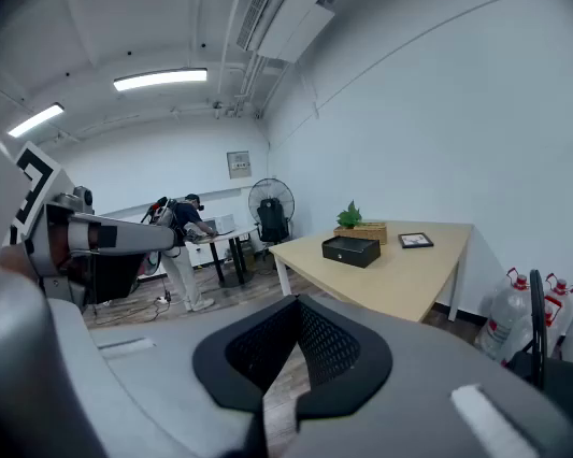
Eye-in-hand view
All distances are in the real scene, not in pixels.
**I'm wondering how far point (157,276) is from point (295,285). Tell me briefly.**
I'd say 8.8ft.

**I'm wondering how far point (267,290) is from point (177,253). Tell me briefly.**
I'd say 3.6ft.

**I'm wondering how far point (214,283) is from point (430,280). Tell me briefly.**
I'd say 8.5ft.

